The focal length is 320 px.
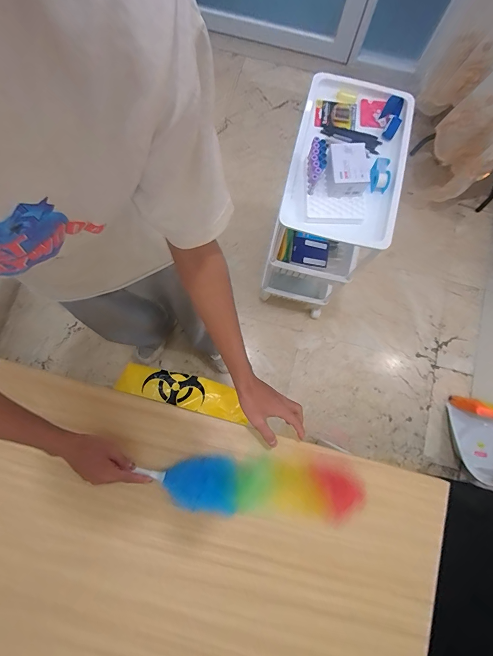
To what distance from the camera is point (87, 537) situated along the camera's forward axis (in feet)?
1.849

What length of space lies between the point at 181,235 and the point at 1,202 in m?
0.160

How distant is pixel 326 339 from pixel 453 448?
0.635 m

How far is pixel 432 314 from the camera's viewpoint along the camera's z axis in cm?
138.7

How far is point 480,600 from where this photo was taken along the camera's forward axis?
0.923 metres

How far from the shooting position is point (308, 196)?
76.1 cm

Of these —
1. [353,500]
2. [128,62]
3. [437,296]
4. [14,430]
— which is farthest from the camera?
[437,296]

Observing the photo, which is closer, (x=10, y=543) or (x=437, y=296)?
(x=10, y=543)

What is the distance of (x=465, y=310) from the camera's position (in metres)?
1.394

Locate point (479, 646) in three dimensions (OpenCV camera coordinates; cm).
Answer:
(63.7, 87.0, 88.0)

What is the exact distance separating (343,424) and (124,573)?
3.114ft

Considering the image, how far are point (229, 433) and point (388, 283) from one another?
1103mm

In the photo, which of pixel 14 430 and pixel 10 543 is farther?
pixel 10 543

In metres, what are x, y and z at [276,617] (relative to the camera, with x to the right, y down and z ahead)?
(0.051, 0.495, 0.550)

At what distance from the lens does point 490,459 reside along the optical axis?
1.230 meters

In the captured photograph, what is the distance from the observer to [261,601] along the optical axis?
554mm

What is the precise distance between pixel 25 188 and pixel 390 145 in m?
0.850

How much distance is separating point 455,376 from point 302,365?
630 millimetres

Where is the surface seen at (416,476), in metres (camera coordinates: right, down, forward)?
(0.318, 0.276, 0.601)

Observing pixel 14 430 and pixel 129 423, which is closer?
pixel 14 430

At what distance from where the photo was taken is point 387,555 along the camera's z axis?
1.859 ft

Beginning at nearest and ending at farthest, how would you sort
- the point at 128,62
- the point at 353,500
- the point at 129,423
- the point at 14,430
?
the point at 128,62 < the point at 14,430 < the point at 353,500 < the point at 129,423

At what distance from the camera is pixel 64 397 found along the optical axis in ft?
2.008
